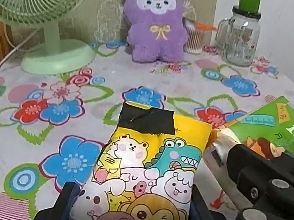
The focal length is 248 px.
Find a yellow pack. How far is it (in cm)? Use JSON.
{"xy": [146, 188], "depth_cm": 10.4}
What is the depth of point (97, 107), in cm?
39.7
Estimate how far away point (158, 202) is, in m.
0.100
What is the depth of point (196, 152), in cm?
11.4
